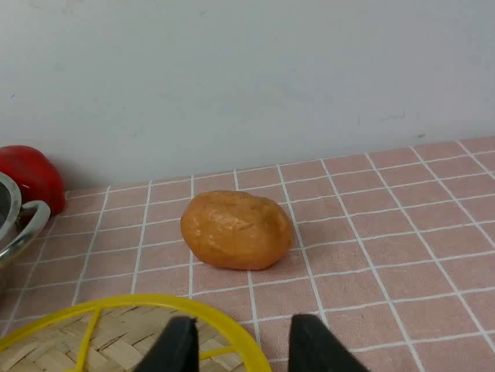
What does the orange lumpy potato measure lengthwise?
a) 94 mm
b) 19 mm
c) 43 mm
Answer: a)
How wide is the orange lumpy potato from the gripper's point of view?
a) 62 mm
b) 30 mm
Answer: a)
